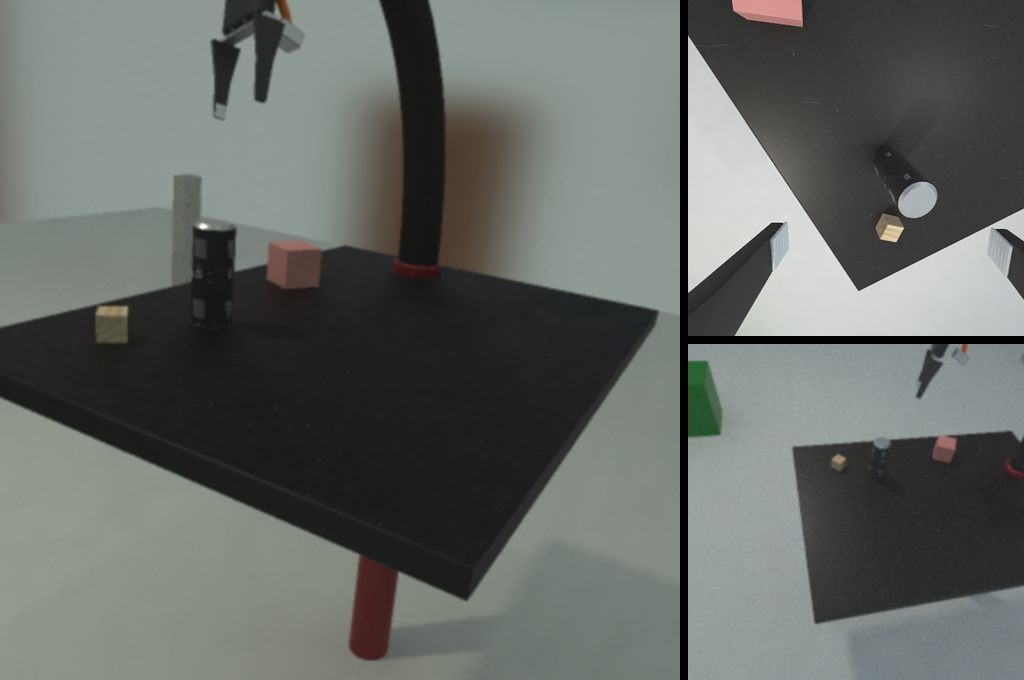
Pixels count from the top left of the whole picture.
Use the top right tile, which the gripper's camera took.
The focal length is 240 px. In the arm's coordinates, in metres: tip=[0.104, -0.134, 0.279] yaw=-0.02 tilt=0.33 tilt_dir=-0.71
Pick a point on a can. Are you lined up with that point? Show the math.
Can: at (904, 183)
Where the gripper would land: (835, 119)
Offset right in the picture ≈ 0.071 m
Offset up in the picture ≈ -0.053 m
Picture right, in the arm's axes = (cos(yaw), sin(yaw)) = (cos(-0.02), sin(-0.02)) = (1.000, -0.020)
Picture up, in the arm's axes = (-sin(yaw), cos(yaw)) = (0.020, 1.000)
Move = offset right × picture right + offset up × picture up = 0.071 × (1.000, -0.020) + (-0.053) × (0.020, 1.000) = (0.070, -0.054) m
Target = tip + move = (0.104, -0.134) + (0.070, -0.054) = (0.174, -0.188) m
Distance to move = √(0.070² + (-0.054)²) = 0.088 m
Lined up (within 0.02 m)? 0.088 ≥ 0.02, so no
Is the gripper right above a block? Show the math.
Block: at (889, 227)
Where the gripper would land: (835, 119)
Offset right in the picture ≈ 0.087 m
Offset up in the picture ≈ -0.191 m
Picture right, in the arm's axes = (cos(yaw), sin(yaw)) = (cos(-0.02), sin(-0.02)) = (1.000, -0.020)
Picture up, in the arm's axes = (-sin(yaw), cos(yaw)) = (0.020, 1.000)
Move = offset right × picture right + offset up × picture up = 0.087 × (1.000, -0.020) + (-0.191) × (0.020, 1.000) = (0.083, -0.193) m
Target = tip + move = (0.104, -0.134) + (0.083, -0.193) = (0.187, -0.327) m
Distance to move = √(0.083² + (-0.193)²) = 0.210 m
Lined up (within 0.02 m)? 0.210 ≥ 0.02, so no
